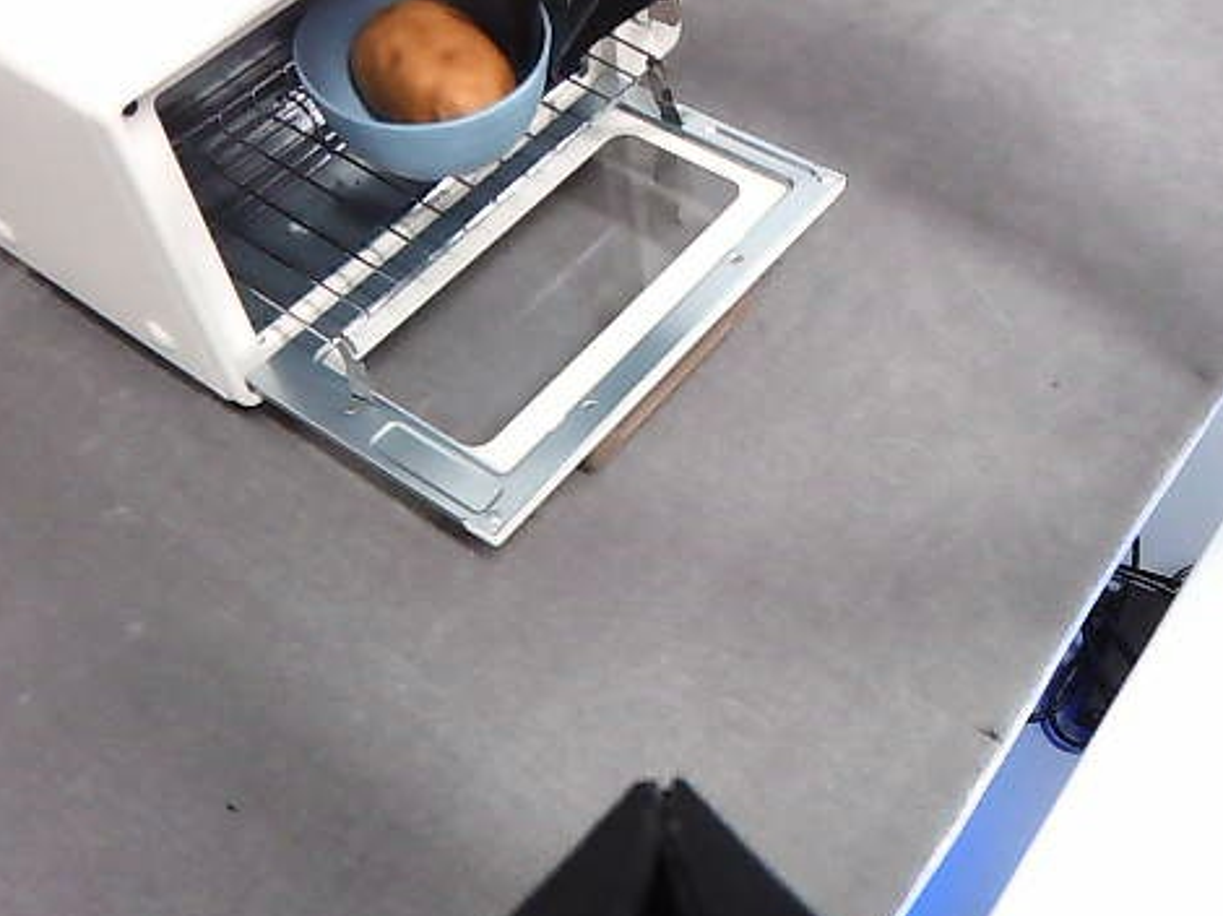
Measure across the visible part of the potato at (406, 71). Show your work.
Real size ≈ 6.5 cm
Edges: (362, 94), (486, 32)
Size in pixels = √((486 − 362)² + (94 − 32)²) = 139 px
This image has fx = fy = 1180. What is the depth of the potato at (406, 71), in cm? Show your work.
Depth = focal length × real size ÷ size in pixels = 1180 × 6.5 ÷ 139 = 55.2 cm
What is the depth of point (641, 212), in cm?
69.0
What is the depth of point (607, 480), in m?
0.591
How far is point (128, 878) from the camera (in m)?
0.489
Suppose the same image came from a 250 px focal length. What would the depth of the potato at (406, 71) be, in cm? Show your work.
Depth = focal length × real size ÷ size in pixels = 250 × 6.5 ÷ 139 = 11.7 cm
